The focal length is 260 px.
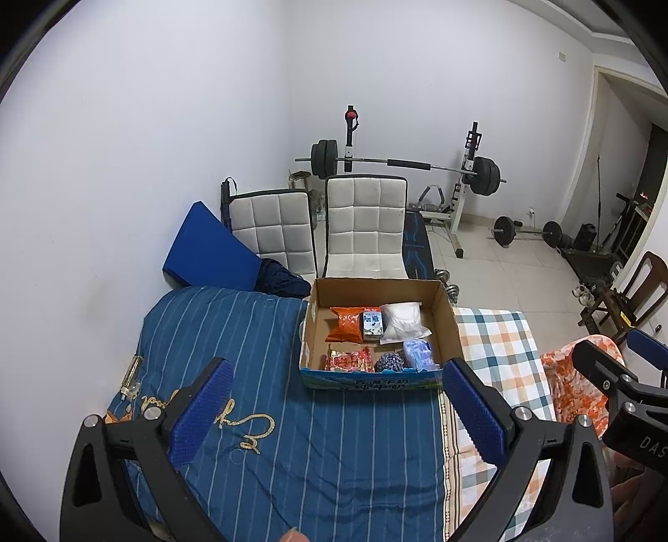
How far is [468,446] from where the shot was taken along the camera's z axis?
16.24 inches

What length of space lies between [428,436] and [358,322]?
31.8 cm

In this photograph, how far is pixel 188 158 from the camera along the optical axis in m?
0.708

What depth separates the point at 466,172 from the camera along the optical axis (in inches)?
65.06

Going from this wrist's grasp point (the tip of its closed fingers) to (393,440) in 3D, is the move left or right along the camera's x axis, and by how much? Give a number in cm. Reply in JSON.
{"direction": "right", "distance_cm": 11.7}

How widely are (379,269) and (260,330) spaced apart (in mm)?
766

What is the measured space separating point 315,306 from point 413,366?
0.282 meters

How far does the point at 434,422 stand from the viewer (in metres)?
0.464

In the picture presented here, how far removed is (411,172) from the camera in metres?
1.987

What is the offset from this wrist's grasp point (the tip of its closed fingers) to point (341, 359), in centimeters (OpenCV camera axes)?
(1.2, 13.4, 41.7)

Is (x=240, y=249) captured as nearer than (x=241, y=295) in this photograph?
No

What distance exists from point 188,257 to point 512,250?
2.559 meters

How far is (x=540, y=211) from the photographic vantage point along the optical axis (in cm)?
204.8

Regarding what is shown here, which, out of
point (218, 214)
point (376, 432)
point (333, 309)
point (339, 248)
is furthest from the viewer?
point (339, 248)

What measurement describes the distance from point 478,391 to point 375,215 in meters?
1.186

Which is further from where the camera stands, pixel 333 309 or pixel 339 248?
pixel 339 248

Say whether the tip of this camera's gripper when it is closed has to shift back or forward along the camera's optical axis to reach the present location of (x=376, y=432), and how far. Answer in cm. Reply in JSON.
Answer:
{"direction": "forward", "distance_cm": 32.8}

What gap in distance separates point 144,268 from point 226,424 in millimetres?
486

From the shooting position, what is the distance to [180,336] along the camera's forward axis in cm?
57.6

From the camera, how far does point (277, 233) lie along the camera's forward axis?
43.34 inches

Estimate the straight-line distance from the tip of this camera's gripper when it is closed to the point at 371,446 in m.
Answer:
0.431

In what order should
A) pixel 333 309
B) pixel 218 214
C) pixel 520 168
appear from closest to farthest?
1. pixel 333 309
2. pixel 218 214
3. pixel 520 168

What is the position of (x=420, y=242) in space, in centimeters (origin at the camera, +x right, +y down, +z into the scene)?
(61.9, -30.0, 179.4)

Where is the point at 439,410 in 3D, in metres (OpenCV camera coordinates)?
(0.229, 0.284, 0.484)

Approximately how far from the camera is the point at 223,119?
2.821 feet

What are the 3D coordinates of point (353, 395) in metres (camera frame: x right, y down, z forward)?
(0.038, 0.246, 0.522)

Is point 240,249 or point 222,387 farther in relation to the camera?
point 240,249
